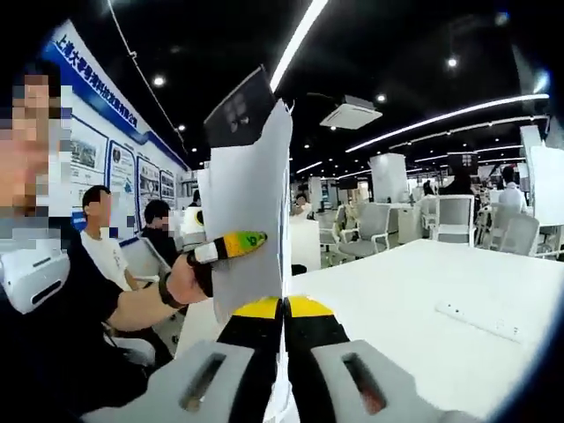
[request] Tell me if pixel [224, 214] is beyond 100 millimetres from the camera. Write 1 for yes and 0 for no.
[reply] 1
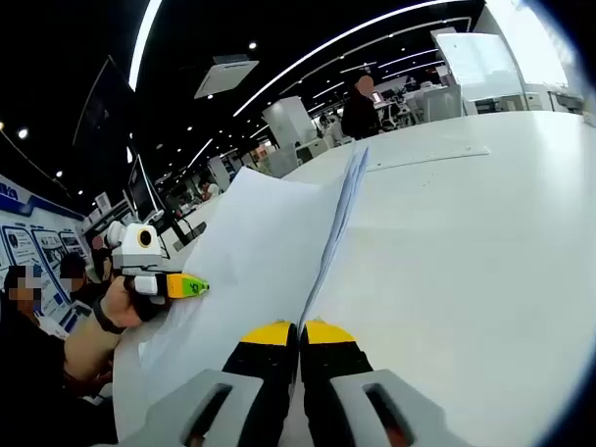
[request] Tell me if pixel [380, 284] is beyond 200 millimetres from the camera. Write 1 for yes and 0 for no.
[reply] 0
